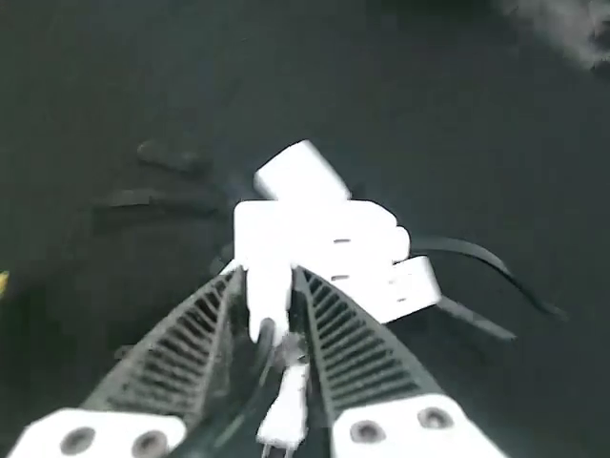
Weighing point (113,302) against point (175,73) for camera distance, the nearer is point (113,302).
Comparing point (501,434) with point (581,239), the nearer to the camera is point (501,434).
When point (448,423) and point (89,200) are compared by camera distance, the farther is point (89,200).
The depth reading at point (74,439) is 7.3 cm.
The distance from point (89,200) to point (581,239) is 33.3 cm.
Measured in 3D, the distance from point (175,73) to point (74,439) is 27.5 cm.
